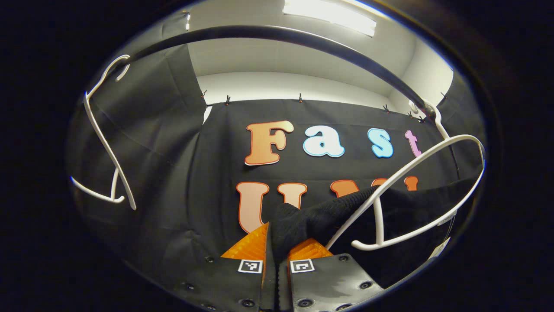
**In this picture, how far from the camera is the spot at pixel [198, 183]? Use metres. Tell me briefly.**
The estimated depth of the spot at pixel [198, 183] from the camera is 0.662m.

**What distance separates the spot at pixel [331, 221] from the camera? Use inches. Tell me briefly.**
Along the camera's viewing axis, the spot at pixel [331, 221] is 5.1in out.

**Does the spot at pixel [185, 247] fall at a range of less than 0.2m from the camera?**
No.

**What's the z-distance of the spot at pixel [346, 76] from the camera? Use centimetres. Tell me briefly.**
The range from the camera to the spot at pixel [346, 76] is 141.4cm.

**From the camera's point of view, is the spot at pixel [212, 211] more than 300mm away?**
Yes.

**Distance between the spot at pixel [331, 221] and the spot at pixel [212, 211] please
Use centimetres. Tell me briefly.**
Straight-line distance, the spot at pixel [331, 221] to the spot at pixel [212, 211]: 69.6cm.

